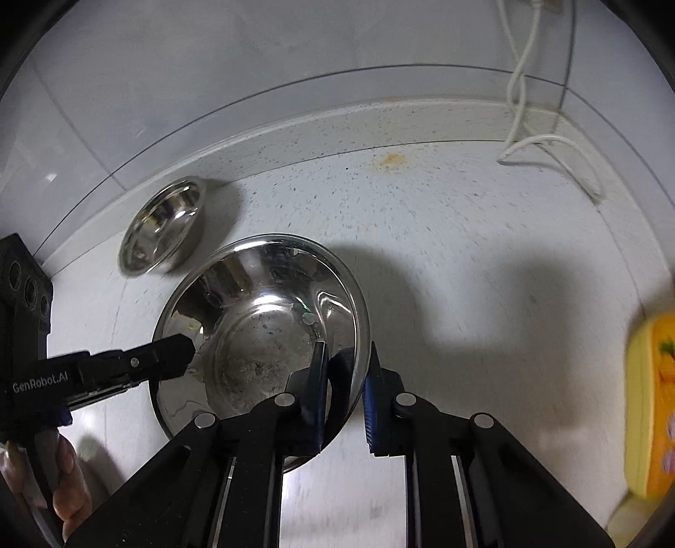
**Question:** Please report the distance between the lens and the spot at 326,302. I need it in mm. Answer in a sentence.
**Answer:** The distance from the camera to the spot at 326,302 is 136 mm.

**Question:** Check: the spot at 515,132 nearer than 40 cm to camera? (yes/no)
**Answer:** yes

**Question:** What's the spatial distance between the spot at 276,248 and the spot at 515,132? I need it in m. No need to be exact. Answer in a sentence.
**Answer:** The segment joining the spot at 276,248 and the spot at 515,132 has a length of 0.31 m.

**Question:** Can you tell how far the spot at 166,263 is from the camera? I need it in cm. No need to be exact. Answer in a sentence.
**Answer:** Seen from the camera, the spot at 166,263 lies at a depth of 21 cm.

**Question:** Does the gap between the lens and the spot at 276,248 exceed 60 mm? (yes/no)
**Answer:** yes

